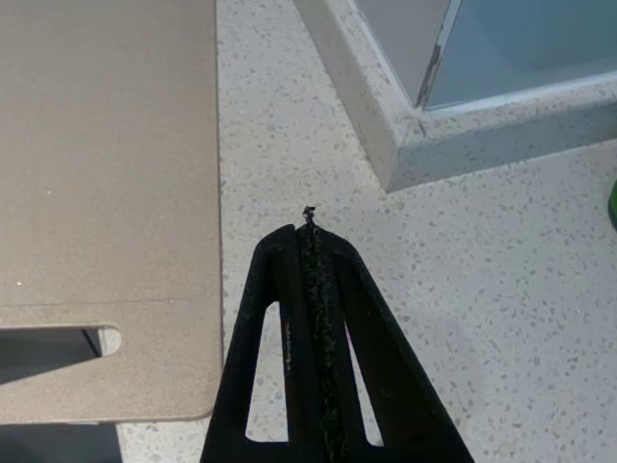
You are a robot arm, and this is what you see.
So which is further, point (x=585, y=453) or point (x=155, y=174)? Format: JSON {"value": "point (x=155, y=174)"}
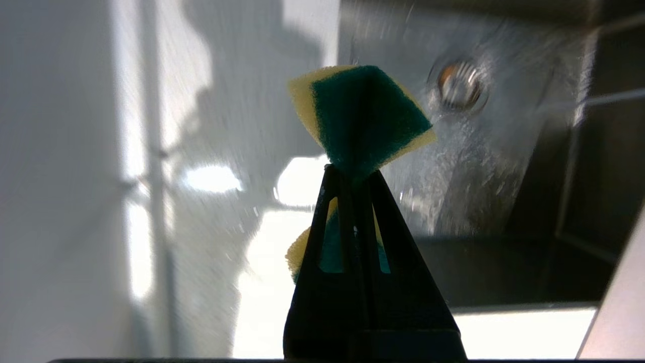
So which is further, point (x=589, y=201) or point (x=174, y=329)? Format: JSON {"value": "point (x=589, y=201)"}
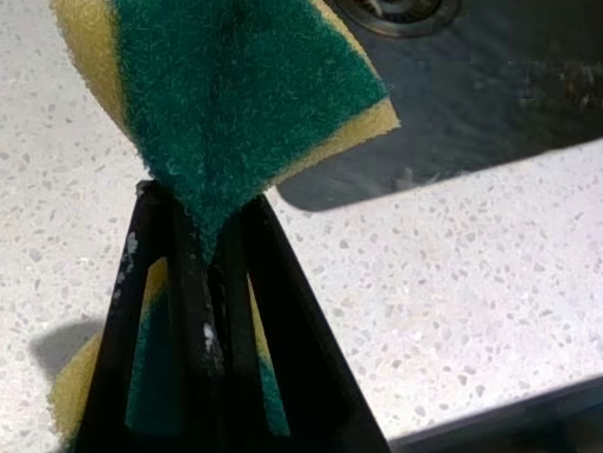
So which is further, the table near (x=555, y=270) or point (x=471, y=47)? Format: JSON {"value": "point (x=471, y=47)"}
